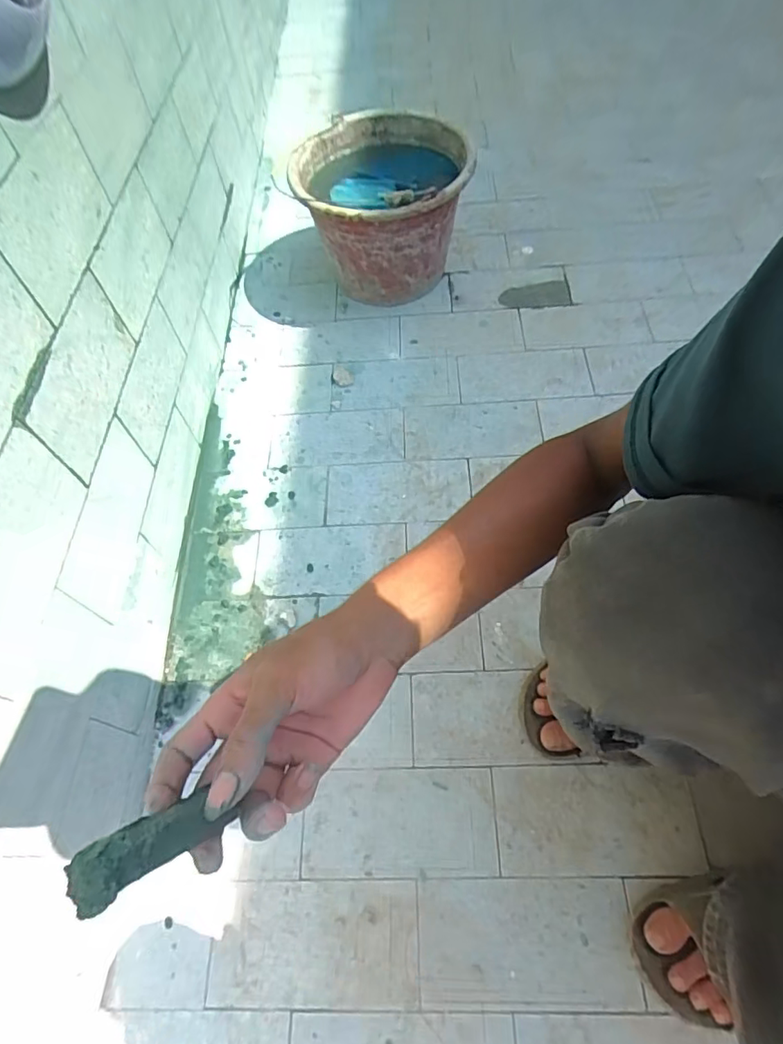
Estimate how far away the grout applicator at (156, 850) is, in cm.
23.1
